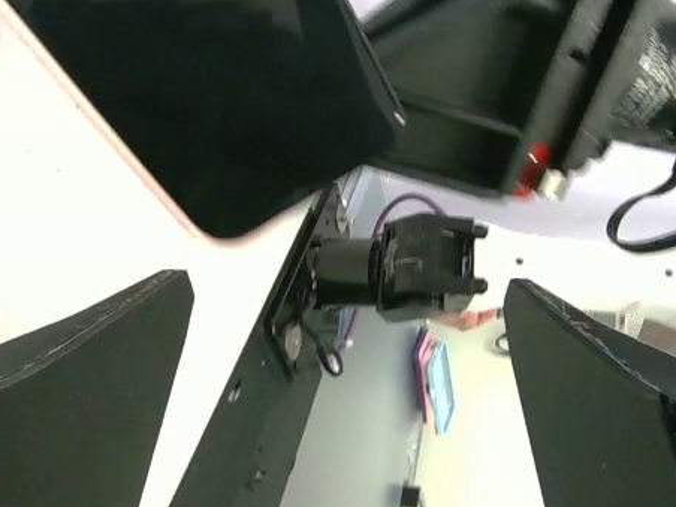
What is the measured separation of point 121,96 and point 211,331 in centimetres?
25.3

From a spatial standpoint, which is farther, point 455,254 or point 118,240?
point 455,254

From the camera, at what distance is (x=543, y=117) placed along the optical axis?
0.176m

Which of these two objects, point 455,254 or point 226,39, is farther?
point 455,254

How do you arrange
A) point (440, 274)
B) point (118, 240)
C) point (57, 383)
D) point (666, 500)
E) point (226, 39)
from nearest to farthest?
point (666, 500) → point (57, 383) → point (226, 39) → point (118, 240) → point (440, 274)

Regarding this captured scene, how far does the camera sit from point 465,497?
2.352 m

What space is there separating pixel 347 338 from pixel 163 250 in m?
0.320

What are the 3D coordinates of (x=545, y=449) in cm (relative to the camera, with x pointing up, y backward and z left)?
(-3.9, -11.8, -4.2)

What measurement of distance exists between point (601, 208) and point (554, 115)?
0.541m

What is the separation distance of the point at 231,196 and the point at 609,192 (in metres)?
0.589

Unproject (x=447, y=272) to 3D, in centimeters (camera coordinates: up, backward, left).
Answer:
(-1.5, -45.7, -8.6)

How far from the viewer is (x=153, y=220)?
33.3cm

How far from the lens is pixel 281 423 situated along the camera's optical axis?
483mm

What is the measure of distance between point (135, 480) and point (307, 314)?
0.391m

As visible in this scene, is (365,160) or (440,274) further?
(440,274)

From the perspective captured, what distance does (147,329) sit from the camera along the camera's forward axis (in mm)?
125

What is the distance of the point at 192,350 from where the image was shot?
36.9 centimetres

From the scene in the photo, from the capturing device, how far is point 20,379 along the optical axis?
8.3cm

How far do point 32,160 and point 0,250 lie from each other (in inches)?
1.62

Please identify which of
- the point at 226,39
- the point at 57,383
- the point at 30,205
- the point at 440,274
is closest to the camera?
the point at 57,383

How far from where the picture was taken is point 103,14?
14.5 cm

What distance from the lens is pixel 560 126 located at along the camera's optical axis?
0.593 feet

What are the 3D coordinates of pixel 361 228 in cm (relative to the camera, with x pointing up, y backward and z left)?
(3.0, -68.1, -2.7)
